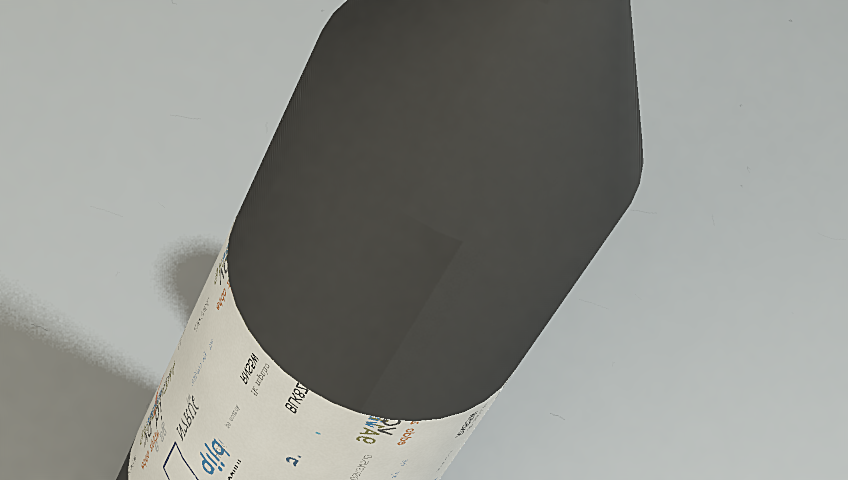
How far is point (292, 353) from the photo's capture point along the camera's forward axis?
1.712ft

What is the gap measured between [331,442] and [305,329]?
0.042 metres

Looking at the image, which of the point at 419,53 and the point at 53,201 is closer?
the point at 419,53

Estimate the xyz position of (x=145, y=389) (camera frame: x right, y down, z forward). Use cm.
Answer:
(-9.7, 5.2, 69.7)

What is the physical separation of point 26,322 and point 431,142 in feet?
0.903

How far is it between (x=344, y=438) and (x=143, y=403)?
17.3 centimetres

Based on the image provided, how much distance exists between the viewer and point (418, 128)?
465 millimetres

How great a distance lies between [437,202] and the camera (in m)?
0.468

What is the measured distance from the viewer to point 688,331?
802 mm

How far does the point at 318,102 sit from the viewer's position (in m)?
0.481

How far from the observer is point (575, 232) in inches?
18.93

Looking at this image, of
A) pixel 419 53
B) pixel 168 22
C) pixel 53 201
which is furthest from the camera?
pixel 168 22

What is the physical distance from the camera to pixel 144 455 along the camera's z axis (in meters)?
0.610

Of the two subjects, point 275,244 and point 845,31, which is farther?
point 845,31

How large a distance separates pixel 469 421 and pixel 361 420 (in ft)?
0.117

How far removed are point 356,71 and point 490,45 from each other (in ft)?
0.122

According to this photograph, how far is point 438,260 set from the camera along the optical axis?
0.478 metres

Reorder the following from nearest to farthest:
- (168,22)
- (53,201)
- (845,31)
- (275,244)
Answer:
(275,244) → (53,201) → (168,22) → (845,31)

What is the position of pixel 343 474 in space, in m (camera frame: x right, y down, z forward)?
(-0.022, 0.064, 0.551)

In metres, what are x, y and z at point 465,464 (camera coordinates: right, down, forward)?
(0.015, 0.081, 0.725)

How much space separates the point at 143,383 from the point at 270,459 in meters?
0.155

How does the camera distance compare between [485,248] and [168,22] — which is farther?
[168,22]

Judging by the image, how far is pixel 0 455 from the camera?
2.171 ft
